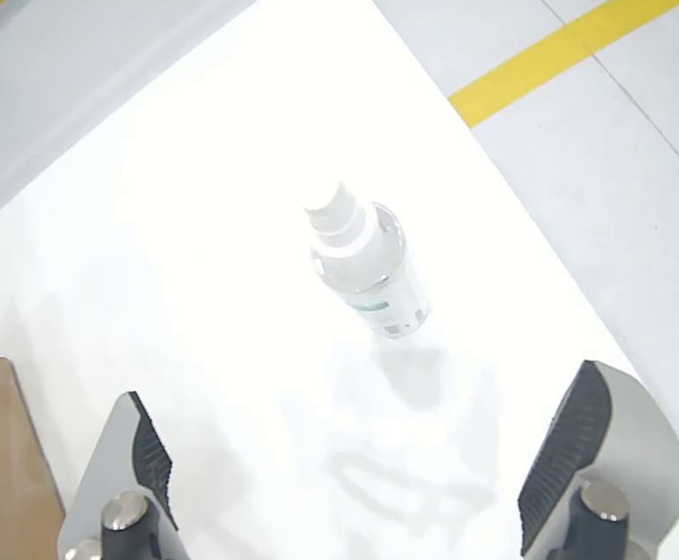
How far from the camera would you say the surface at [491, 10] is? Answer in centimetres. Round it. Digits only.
104
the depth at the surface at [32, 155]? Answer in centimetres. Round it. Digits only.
140
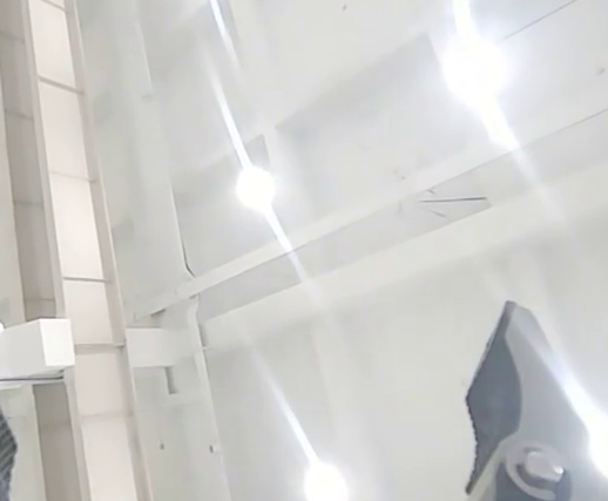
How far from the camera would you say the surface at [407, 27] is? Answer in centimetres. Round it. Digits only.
454
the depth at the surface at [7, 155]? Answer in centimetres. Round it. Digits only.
587
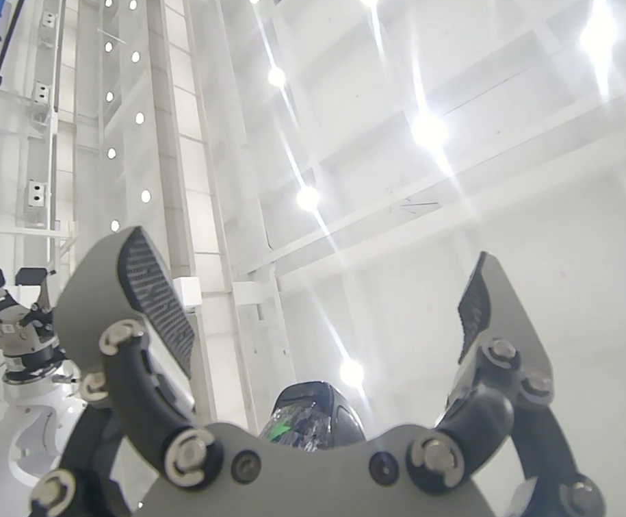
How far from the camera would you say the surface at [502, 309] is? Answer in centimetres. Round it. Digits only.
10
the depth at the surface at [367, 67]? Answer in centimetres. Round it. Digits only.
453
